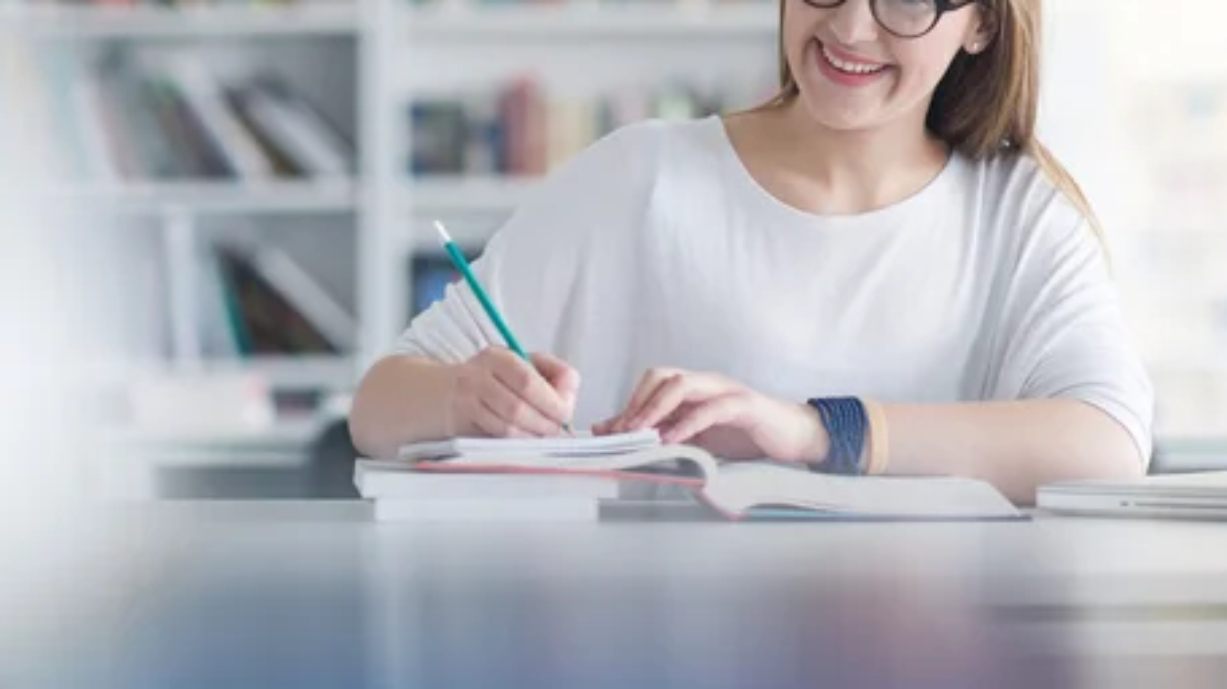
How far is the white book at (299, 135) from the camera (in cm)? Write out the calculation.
Edges: (242, 84), (346, 174)
Physical span ≈ 30.2 cm
Span in pixels = √((346 - 242)² + (174 - 84)²) = 138 px
Focal length ≈ 2200 px
Distance = focal length · physical span / span in pixels = 2200 · 30.2 / 138 = 481.4 cm
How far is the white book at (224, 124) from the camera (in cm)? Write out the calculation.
Edges: (172, 53), (259, 180)
Physical span ≈ 33.6 cm
Span in pixels = √((259 - 172)² + (180 - 53)²) = 154 px
Distance = focal length · physical span / span in pixels = 2200 · 33.6 / 154 = 480.0 cm
